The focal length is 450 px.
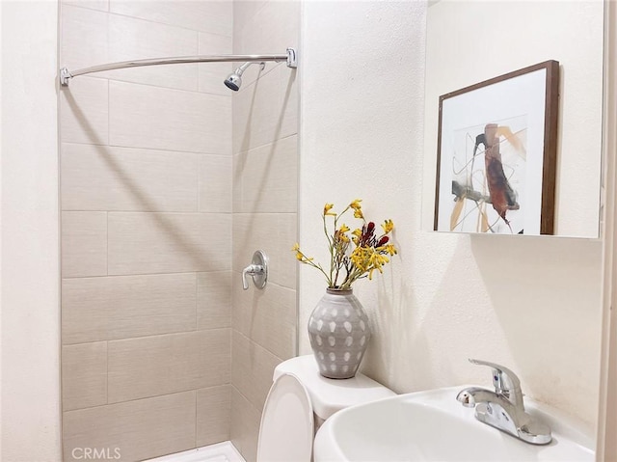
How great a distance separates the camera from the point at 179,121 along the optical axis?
197 centimetres

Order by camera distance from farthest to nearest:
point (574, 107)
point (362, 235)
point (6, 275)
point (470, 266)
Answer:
point (6, 275) → point (362, 235) → point (470, 266) → point (574, 107)

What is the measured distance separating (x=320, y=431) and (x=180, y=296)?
1.37 m

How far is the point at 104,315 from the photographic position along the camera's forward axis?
1.85 metres

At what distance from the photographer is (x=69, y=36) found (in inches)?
69.6

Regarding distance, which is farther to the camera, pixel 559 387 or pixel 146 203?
pixel 146 203

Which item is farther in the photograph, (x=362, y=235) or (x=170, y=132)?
(x=170, y=132)

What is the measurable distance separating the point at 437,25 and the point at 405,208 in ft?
1.29

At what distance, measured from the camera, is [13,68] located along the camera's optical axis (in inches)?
66.3

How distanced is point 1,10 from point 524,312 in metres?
1.99

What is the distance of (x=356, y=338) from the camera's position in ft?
3.55

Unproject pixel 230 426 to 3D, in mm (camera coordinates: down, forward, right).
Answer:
(907, 2100, -360)

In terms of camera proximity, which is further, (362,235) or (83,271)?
(83,271)

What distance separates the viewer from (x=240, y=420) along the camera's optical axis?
199 cm

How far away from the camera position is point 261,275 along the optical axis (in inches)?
70.4

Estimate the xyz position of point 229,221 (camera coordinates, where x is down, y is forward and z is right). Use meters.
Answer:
(-0.04, 2.09, -0.36)

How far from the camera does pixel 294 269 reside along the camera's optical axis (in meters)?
1.57

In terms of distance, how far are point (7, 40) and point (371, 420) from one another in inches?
71.9

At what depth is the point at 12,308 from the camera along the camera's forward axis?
66.7 inches

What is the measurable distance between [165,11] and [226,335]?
144cm

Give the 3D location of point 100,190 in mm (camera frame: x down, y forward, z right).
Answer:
(-163, 1824, -837)

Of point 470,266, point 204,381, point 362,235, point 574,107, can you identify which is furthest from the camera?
point 204,381

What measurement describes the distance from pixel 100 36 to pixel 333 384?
1619 millimetres
